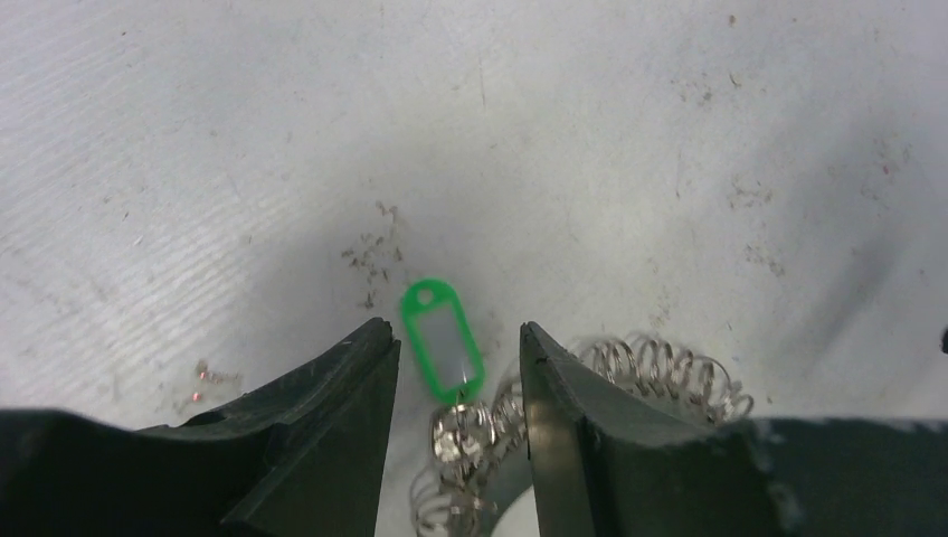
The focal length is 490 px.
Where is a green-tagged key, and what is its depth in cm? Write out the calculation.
Position in the image: (433, 312)
Edge pixels: (419, 281), (465, 401)
Size in pixels = sqrt((465 - 419)^2 + (401 - 281)^2) = 129 px
Actual size: about 4.9 cm
Depth = focal length * actual size / size in pixels = 490 * 4.9 / 129 = 18.6 cm
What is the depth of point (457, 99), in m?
0.183
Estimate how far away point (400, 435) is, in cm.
17.6
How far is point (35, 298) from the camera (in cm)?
13.9
